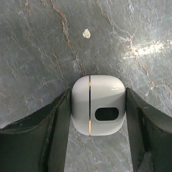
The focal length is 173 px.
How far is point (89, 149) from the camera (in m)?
0.184
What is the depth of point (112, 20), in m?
0.137
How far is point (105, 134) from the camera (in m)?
0.147
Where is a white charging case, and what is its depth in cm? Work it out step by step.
Pixel: (98, 104)
Endpoints: (98, 75), (98, 135)
Apparent size = 135 - 75 = 60 px
True size: about 5.1 cm
Depth = focal length * true size / apparent size = 173 * 5.1 / 60 = 14.7 cm
